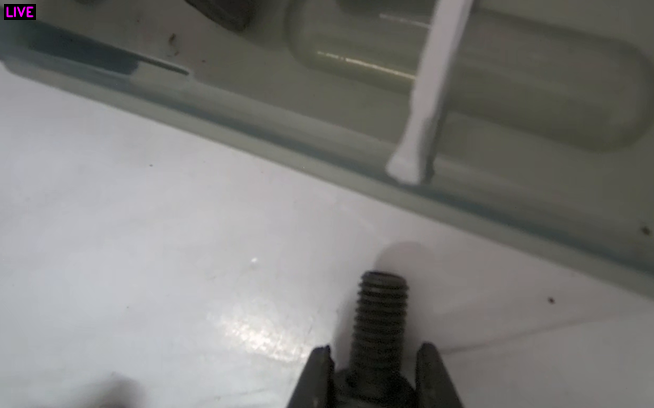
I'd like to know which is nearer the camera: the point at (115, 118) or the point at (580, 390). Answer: The point at (580, 390)
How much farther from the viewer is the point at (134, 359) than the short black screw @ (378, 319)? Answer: 1.6 inches
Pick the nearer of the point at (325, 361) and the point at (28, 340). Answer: The point at (325, 361)
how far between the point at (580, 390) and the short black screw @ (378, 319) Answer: 2.2 inches
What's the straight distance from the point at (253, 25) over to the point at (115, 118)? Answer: 2.2 inches
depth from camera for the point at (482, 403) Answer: 3.8 inches
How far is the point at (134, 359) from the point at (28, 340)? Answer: 1.7 inches
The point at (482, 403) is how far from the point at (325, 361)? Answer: 1.8 inches
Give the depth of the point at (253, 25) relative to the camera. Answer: 4.0 inches
